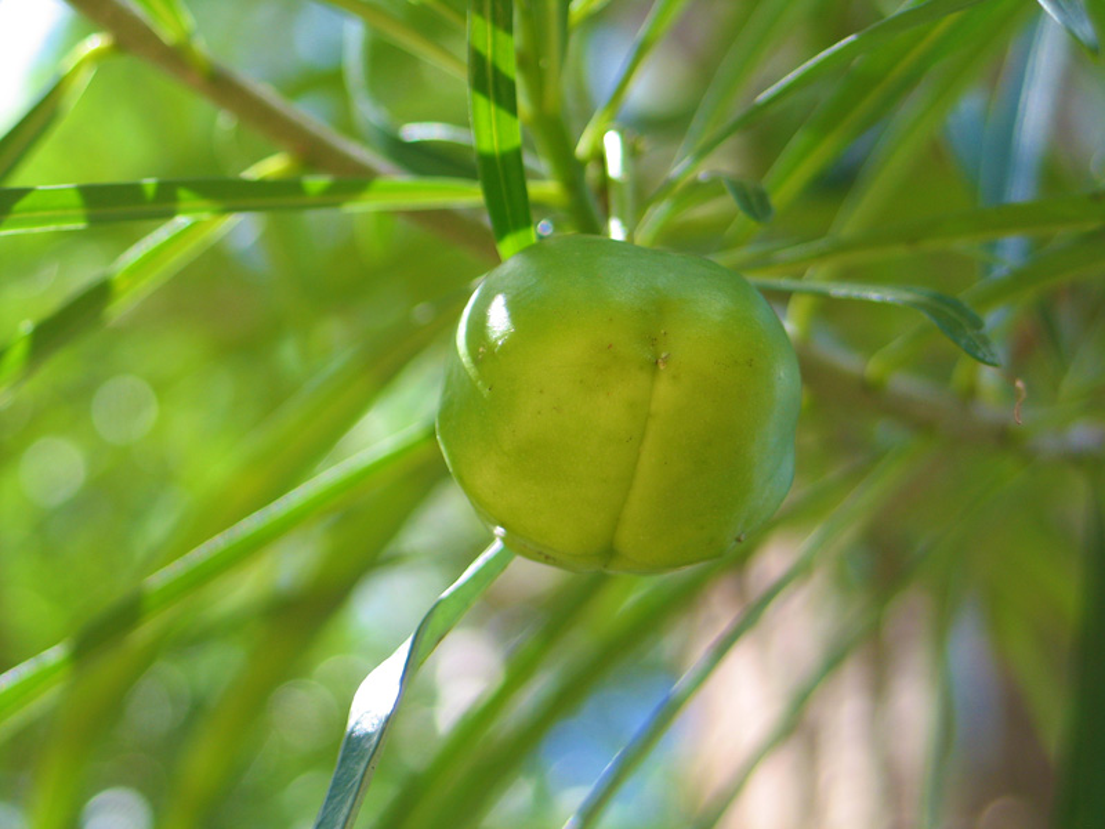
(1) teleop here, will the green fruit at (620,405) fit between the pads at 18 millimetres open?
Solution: Nope.
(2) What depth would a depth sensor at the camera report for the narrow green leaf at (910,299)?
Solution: 164 millimetres.
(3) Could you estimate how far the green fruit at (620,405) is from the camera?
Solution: 148 millimetres.
